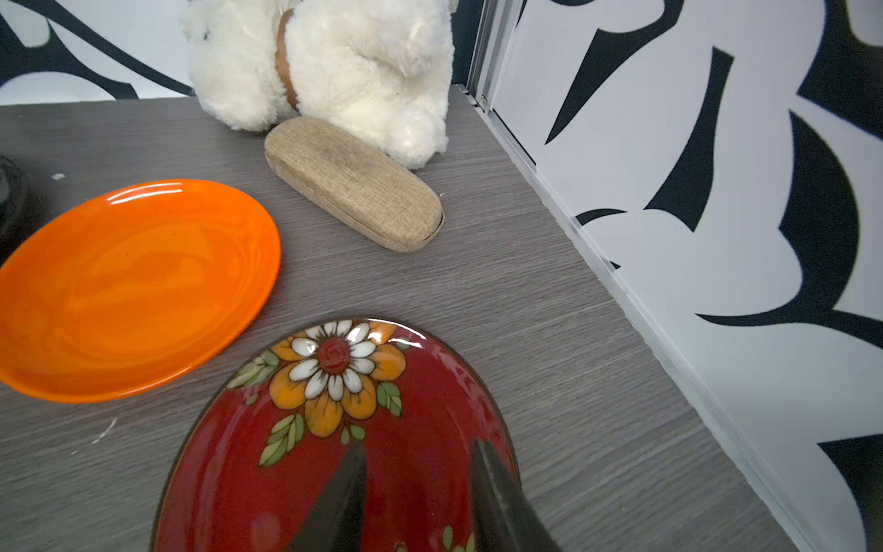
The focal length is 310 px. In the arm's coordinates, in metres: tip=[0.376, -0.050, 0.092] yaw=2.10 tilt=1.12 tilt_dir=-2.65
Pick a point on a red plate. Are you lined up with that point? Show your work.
Red plate: at (333, 419)
Where the gripper would land if lowered vertically: (422, 481)
Error right in the image ~ -0.048 m
Error up in the image ~ 0.025 m
Image right, in the arm's axes = (cos(yaw), sin(yaw)) = (cos(2.10), sin(2.10)) = (-0.505, 0.863)
Image up, in the arm's axes = (-sin(yaw), cos(yaw)) = (-0.863, -0.505)
Move = error right * image right + error up * image up = -0.048 * (-0.505, 0.863) + 0.025 * (-0.863, -0.505) = (0.003, -0.054) m
Goal = tip + move = (0.376, -0.050) + (0.003, -0.054) = (0.379, -0.104) m
Distance to move = sqrt(0.003**2 + (-0.054)**2) = 0.054 m
Lined up (within 0.02 m)? 0.054 >= 0.02, so no
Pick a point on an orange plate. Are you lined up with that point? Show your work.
Orange plate: at (134, 286)
Where the gripper would land if lowered vertically: (422, 481)
Error right in the image ~ -0.186 m
Error up in the image ~ 0.095 m
Image right, in the arm's axes = (cos(yaw), sin(yaw)) = (cos(2.10), sin(2.10)) = (-0.505, 0.863)
Image up, in the arm's axes = (-sin(yaw), cos(yaw)) = (-0.863, -0.505)
Move = error right * image right + error up * image up = -0.186 * (-0.505, 0.863) + 0.095 * (-0.863, -0.505) = (0.012, -0.208) m
Goal = tip + move = (0.376, -0.050) + (0.012, -0.208) = (0.388, -0.258) m
Distance to move = sqrt(0.012**2 + (-0.208)**2) = 0.208 m
Lined up (within 0.02 m)? 0.208 >= 0.02, so no
